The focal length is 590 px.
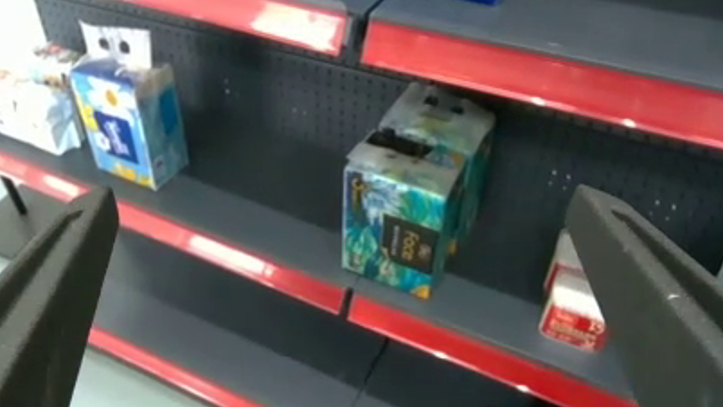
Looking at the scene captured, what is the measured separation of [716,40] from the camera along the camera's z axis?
21.56 inches

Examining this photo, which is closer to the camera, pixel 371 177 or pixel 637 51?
pixel 637 51

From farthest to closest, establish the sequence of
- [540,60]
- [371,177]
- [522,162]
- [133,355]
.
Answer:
[133,355] → [522,162] → [371,177] → [540,60]

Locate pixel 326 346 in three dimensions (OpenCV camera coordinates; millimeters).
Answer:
(-69, 276, 1132)

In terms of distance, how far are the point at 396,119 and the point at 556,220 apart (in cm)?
29.2

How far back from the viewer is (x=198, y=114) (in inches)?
42.62

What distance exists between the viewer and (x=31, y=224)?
144.3cm

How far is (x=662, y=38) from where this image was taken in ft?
1.792

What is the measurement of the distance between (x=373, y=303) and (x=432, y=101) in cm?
28.8

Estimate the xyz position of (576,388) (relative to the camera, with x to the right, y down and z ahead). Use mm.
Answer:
(256, 222, 727)

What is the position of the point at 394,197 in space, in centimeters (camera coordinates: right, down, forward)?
(3.8, -0.7, 71.2)

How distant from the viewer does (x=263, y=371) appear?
1081 millimetres

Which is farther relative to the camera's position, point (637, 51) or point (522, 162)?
point (522, 162)

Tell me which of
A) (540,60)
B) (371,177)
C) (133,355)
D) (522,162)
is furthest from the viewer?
(133,355)

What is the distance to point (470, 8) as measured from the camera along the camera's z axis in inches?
22.86

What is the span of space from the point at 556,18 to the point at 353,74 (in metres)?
0.397

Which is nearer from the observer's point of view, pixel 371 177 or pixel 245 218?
pixel 371 177

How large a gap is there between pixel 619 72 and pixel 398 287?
0.406 meters

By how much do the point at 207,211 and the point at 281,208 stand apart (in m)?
0.115

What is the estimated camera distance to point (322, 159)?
3.299 ft

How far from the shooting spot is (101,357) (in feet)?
3.898

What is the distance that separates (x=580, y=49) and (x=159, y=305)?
95.3 centimetres

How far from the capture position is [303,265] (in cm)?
83.0
